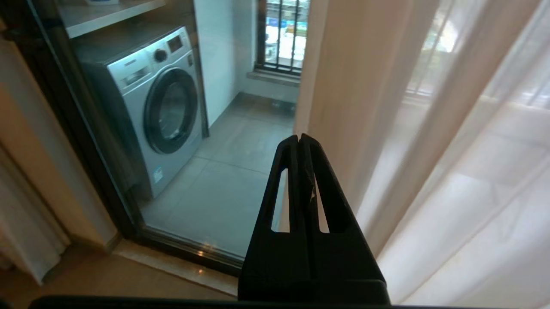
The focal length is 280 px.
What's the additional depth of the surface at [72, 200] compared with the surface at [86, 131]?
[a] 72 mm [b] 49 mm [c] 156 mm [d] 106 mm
[c] 156 mm
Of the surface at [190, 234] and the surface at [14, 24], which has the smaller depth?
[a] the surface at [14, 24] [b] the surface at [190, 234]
[a] the surface at [14, 24]
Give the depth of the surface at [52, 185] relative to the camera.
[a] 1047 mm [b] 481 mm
[a] 1047 mm
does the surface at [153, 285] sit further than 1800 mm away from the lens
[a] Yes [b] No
[b] No
